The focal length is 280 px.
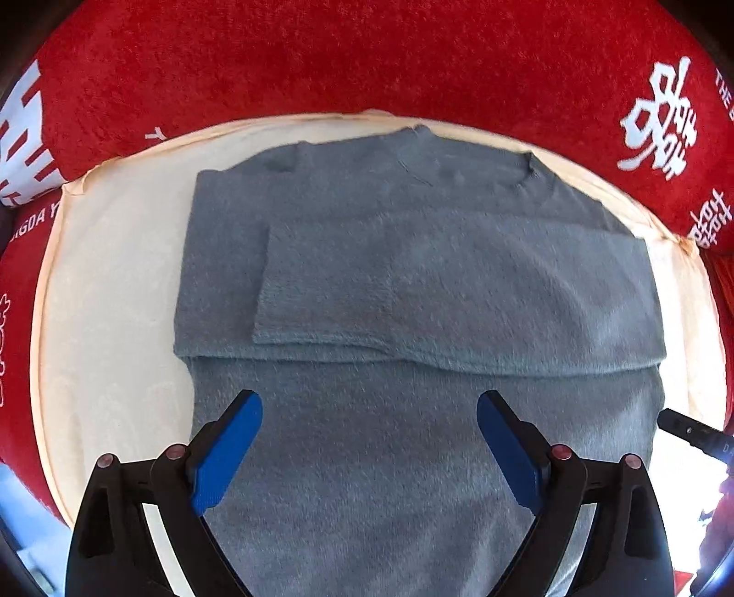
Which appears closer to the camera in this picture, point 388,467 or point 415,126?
point 388,467

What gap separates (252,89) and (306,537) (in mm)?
362

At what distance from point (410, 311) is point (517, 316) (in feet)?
0.27

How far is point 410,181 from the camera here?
216mm

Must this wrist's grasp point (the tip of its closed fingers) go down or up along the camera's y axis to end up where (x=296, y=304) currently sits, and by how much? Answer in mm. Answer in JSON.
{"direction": "up", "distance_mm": 40}

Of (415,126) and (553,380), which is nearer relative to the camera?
(553,380)

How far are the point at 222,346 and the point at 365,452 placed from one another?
0.11 meters

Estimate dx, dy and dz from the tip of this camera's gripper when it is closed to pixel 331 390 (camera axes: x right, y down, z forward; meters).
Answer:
(-0.020, 0.014, 0.043)

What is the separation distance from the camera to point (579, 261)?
8.09 inches

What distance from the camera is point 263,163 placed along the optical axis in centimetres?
22.3

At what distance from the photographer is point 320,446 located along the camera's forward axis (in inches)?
6.32

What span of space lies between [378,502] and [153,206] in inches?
12.96

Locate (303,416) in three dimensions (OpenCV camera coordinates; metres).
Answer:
(-0.038, 0.065, 0.167)

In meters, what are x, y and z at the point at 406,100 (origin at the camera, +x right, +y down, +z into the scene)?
(0.041, -0.203, 0.212)

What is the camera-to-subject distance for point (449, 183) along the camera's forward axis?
0.22 metres

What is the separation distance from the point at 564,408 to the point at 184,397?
285mm

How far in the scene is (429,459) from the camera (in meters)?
0.16

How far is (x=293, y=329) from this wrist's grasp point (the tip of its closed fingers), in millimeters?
64

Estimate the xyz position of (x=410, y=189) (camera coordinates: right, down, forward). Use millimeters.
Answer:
(38, -101, 212)

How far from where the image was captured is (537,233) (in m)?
0.21

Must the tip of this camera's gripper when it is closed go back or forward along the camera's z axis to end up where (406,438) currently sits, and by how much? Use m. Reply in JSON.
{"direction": "forward", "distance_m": 0.031}

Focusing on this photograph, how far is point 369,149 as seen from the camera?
0.22 metres

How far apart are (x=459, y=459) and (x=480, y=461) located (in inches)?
0.57

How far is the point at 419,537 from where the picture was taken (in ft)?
0.46
